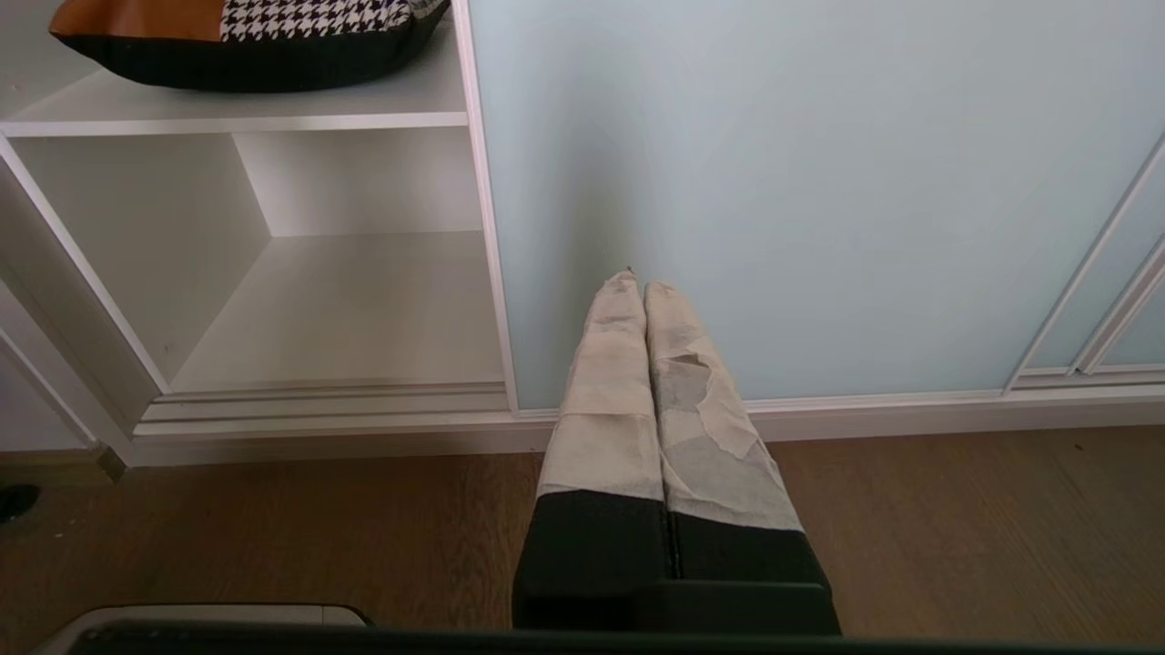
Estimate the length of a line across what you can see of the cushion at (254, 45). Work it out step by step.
Physical span ≈ 37.7 cm
Edges: (68, 45), (421, 45)
Span in pixels = 421 - 68 = 353 px
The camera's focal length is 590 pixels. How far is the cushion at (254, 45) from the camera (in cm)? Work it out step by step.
Distance from the camera = focal length * physical span / span in pixels = 590 * 37.7 / 353 = 63.0 cm
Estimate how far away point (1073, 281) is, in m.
0.765
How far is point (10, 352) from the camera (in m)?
0.743
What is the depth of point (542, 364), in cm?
83.3
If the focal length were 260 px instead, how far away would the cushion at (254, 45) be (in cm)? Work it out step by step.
Distance from the camera = focal length * physical span / span in pixels = 260 * 37.7 / 353 = 27.8 cm
